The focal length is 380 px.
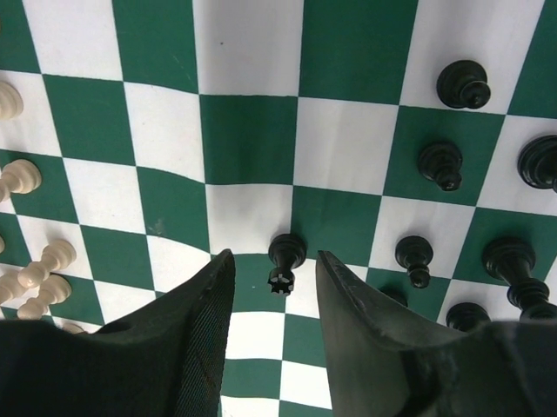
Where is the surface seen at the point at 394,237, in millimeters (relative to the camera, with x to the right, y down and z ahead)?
(50, 13, 163)

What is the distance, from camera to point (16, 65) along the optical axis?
15.6 centimetres

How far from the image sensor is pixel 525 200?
5.71 inches

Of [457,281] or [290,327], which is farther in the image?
[290,327]

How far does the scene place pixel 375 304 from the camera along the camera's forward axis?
0.09m

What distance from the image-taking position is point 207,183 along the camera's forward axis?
166 mm

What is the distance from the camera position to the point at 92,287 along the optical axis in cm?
21.3

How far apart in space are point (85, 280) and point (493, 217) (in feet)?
0.68

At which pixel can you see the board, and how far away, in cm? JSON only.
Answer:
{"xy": [249, 52], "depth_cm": 13.6}

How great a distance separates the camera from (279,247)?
0.17 meters

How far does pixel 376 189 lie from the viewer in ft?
0.51

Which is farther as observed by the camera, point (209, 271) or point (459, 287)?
point (459, 287)

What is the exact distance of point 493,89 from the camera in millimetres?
129

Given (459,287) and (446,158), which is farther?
(459,287)

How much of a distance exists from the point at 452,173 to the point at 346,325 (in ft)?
0.24

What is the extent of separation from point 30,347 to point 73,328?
23.8cm

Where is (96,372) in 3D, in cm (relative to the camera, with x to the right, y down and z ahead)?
(-2.1, 1.9, 4.3)

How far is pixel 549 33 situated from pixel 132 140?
0.517ft
